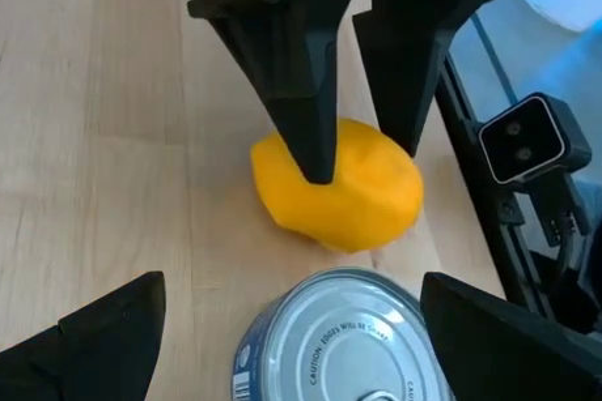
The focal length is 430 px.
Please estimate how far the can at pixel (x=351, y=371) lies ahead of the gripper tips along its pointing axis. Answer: 34 millimeters.
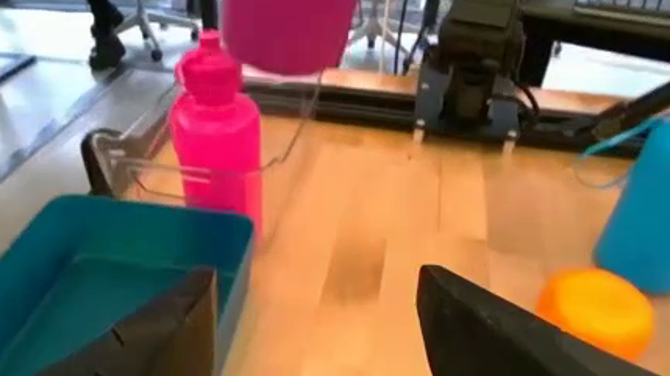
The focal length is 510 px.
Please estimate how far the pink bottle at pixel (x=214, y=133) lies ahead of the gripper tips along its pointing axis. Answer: 289 millimeters.
